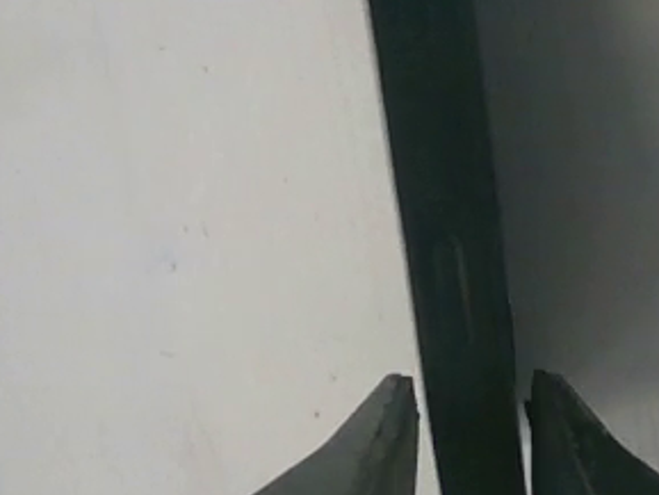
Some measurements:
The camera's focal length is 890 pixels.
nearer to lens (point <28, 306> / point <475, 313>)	point <475, 313>
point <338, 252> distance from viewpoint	23.5 centimetres
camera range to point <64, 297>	39.2 centimetres
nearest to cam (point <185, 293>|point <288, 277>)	point <288, 277>
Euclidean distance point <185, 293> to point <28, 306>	15.2 centimetres
